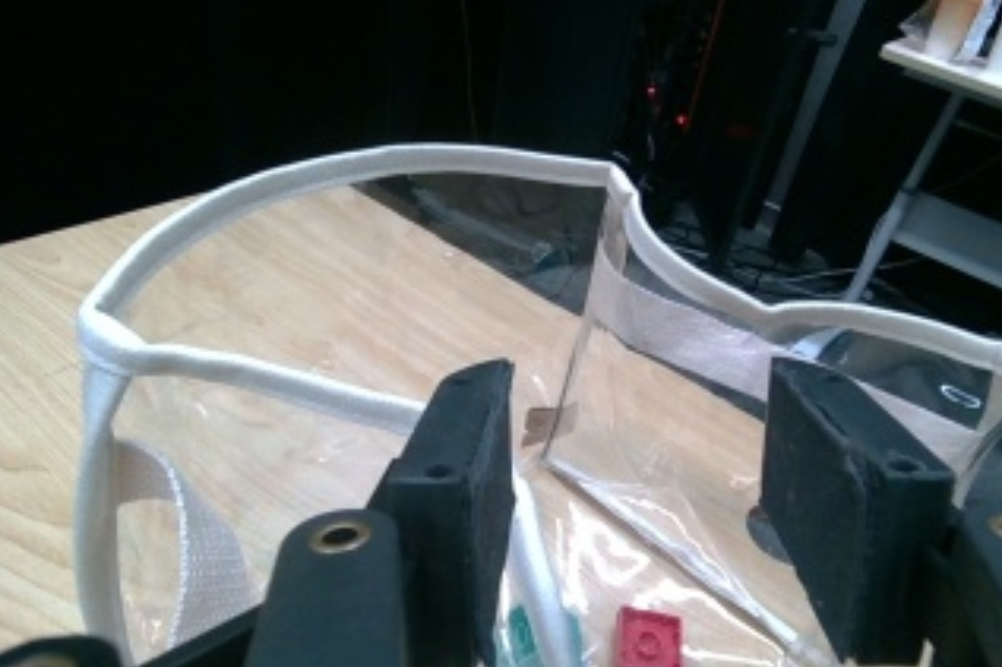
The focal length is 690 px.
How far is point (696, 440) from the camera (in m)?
0.463
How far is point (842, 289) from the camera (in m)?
1.977
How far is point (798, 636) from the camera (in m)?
0.359
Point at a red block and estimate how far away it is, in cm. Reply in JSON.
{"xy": [646, 640], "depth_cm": 33.0}
